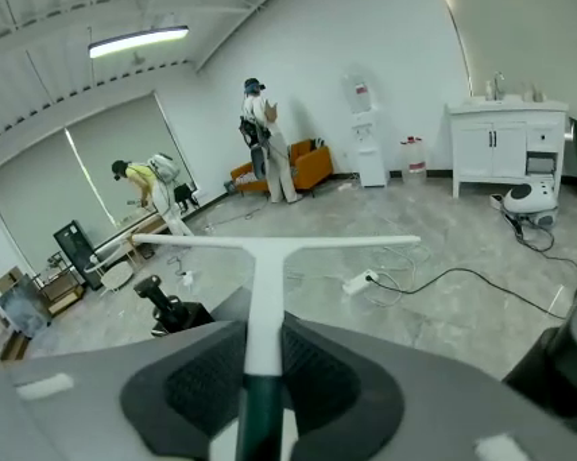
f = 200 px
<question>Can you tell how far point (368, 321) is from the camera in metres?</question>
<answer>1.07</answer>
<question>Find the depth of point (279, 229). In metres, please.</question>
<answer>2.34</answer>
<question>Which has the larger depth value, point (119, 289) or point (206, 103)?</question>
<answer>point (206, 103)</answer>
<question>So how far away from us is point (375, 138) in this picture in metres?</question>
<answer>2.15</answer>
